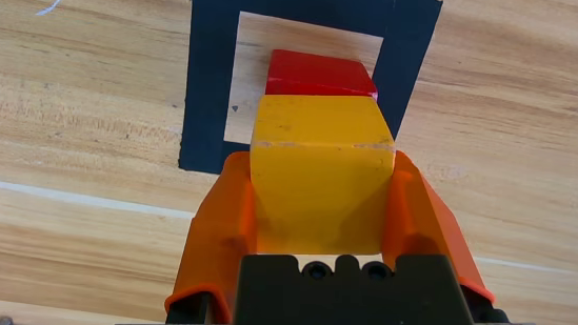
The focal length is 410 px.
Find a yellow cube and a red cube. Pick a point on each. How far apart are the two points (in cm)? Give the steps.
Yellow cube: pixel (321, 171), depth ≈ 12.2 cm
Red cube: pixel (319, 76), depth ≈ 15.4 cm
Difference across the image ≈ 3.3 cm
Depth difference = 15.4 - 12.2 = 3.2 cm
Straight-line distance = √(difference across the image² + depth difference²) = √(3.3² + 3.2²) = 4.6 cm
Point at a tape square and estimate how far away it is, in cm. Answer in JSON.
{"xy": [208, 72], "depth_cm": 18.5}
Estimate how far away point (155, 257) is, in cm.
23.6
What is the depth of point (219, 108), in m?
0.19
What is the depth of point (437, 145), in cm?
20.2
